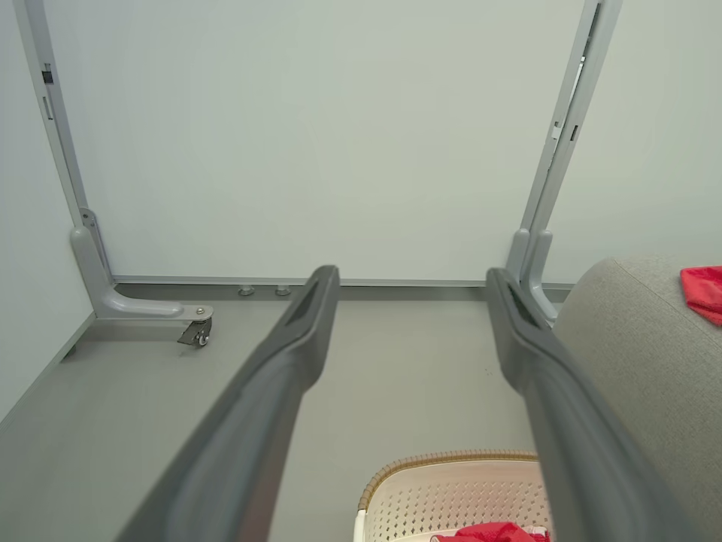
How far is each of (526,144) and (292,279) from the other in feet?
2.045

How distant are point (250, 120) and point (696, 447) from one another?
84.3 centimetres

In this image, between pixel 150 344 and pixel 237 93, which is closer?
pixel 237 93

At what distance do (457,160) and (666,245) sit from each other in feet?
2.269

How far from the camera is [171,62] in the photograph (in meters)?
0.651

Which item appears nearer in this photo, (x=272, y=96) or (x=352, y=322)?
(x=272, y=96)

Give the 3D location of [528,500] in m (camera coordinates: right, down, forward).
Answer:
(0.226, 0.313, 0.479)

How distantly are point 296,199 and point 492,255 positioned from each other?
1.645ft

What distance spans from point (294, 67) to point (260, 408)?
729mm

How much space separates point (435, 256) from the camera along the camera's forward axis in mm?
904

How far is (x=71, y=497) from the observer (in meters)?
0.546

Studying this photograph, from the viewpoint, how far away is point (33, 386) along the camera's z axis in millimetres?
594

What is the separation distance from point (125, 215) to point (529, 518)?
89.5 centimetres

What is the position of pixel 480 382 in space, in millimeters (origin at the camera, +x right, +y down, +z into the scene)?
(252, 235, 757)

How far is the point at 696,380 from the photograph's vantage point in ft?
1.291

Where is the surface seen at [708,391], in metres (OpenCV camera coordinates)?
(0.401, 0.142, 0.378)

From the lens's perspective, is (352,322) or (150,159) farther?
(352,322)

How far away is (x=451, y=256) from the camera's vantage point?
2.977ft

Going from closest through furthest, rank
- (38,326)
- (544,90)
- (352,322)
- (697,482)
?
(697,482)
(38,326)
(544,90)
(352,322)

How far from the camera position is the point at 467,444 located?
0.635 m

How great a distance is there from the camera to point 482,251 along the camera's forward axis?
0.908 m

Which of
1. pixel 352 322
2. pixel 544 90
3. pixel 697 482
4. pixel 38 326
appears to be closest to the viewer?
pixel 697 482

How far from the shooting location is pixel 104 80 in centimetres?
65.7
